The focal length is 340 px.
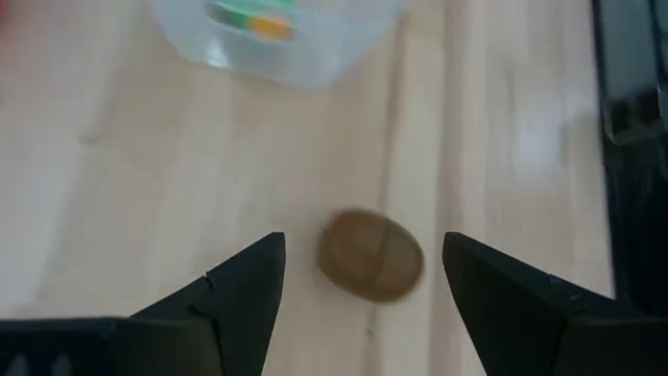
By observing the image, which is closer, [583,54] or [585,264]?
[585,264]

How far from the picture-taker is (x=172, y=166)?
20.9 cm

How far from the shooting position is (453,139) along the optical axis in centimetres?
27.9

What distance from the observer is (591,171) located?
0.322 meters

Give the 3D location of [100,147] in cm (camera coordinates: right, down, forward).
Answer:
(-14.1, -2.6, 19.9)

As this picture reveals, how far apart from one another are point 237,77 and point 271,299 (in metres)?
0.185

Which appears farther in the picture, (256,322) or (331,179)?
(331,179)

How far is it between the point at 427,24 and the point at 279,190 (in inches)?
7.91

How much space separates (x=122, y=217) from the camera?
0.641 ft

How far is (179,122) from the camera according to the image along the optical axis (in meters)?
0.216

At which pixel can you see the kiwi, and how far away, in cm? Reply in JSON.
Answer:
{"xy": [371, 254], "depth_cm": 19.1}

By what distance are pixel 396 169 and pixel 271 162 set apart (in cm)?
9.3

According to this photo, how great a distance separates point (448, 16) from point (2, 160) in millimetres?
341

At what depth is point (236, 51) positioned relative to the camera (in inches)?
8.22

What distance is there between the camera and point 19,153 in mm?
186

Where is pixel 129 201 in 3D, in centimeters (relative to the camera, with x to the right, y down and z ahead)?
(-12.2, 0.6, 19.8)

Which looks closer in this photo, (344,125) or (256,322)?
(256,322)

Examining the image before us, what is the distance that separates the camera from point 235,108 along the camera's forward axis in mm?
229
